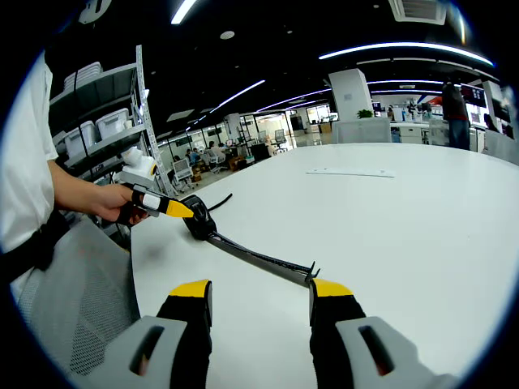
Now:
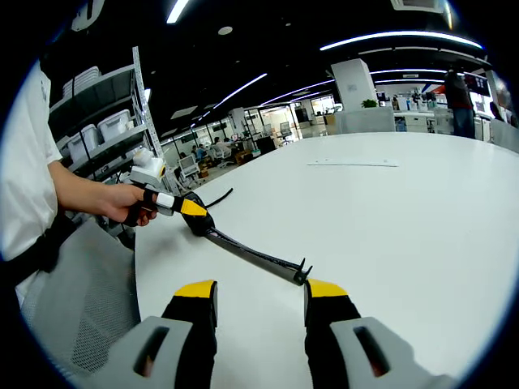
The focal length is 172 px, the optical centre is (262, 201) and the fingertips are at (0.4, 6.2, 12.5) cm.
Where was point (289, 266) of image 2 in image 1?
[298, 269]
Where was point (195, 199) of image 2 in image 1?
[197, 202]
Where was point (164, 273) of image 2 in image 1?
[164, 275]
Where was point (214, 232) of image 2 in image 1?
[217, 236]
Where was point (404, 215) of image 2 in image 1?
[402, 222]
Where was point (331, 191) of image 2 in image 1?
[331, 199]
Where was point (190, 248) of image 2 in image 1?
[191, 251]
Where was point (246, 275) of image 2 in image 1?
[252, 277]
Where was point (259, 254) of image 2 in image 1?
[268, 257]
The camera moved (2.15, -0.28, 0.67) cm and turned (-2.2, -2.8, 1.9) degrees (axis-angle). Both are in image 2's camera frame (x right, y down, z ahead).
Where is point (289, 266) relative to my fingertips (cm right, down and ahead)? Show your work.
Match in image 1: (298, 269)
Lens distortion: too large to triangulate
Estimated depth ≈ 17.4 cm
Right of the camera ≈ 2.9 cm
Down from the camera ≈ 7.0 cm
Offset = (right, down, depth) - fingertips = (2.9, 7.0, 17.4) - (0.4, 6.2, 12.5) = (2.5, 0.8, 4.9) cm
Between the fingers? no
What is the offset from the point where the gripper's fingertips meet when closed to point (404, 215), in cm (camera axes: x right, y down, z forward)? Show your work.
Match in image 1: (402, 222)
Lens distortion: too large to triangulate
Estimated depth ≈ 18.9 cm
Right of the camera ≈ 21.0 cm
Down from the camera ≈ 2.1 cm
Offset = (right, down, depth) - fingertips = (21.0, 2.1, 18.9) - (0.4, 6.2, 12.5) = (20.6, -4.1, 6.4) cm
Between the fingers? no
